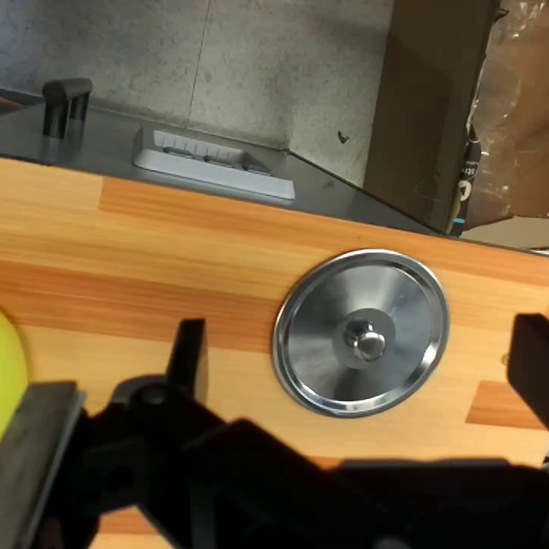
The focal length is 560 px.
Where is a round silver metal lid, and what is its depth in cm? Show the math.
Pixel: (362, 321)
Edges: (277, 374), (442, 292)
Size in the image = √((442 - 277)² + (374 - 292)²) = 184 px
Physical size ≈ 10.0 cm
Distance = focal length × physical size / size in the image = 560 × 10.0 / 184 = 30.4 cm
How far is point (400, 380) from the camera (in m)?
0.32
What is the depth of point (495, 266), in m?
0.31
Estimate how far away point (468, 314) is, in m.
0.31
